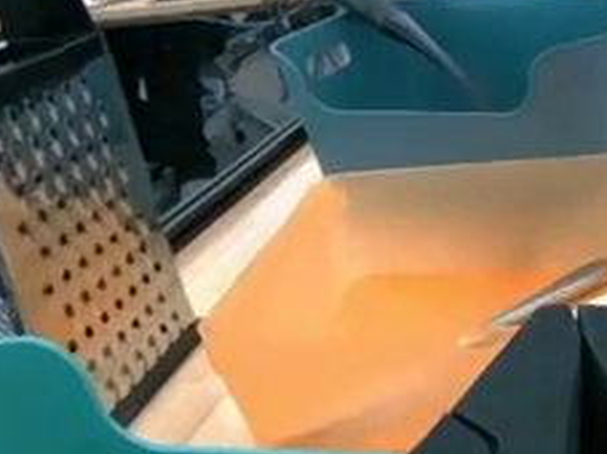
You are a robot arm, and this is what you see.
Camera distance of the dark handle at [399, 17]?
67.7 cm
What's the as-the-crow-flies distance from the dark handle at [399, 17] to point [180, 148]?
250.5 cm
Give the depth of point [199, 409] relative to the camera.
47.3 cm
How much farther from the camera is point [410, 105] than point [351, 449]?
29.1 cm
